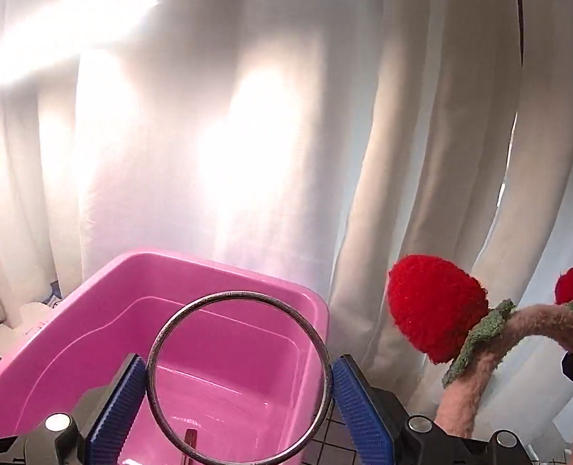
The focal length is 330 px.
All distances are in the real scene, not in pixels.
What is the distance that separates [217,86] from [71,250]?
36.6 centimetres

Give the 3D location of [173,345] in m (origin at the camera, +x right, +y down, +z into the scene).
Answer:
(-0.155, 0.155, 0.410)

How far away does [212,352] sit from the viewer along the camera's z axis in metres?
0.40

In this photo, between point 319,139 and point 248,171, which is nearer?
point 319,139

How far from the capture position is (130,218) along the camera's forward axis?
35.3cm

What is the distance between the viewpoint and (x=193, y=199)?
1.360 feet

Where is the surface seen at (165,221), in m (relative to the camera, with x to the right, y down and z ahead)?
(-0.155, -0.017, 0.402)

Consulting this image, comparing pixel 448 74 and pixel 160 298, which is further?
pixel 160 298

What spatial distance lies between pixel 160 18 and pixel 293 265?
304 millimetres

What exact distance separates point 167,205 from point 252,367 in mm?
237

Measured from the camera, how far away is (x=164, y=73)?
30.9 centimetres

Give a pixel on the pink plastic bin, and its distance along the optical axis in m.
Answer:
(237, 275), 0.353 m

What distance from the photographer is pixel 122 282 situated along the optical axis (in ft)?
1.13

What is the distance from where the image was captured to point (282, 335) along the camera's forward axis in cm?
36.4

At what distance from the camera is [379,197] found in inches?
11.11

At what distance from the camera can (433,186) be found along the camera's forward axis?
0.905ft

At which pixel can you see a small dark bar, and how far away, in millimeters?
(188,451), 95 millimeters

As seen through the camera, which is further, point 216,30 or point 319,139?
point 216,30

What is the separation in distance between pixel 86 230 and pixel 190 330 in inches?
7.27

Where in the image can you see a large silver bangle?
[163,338]
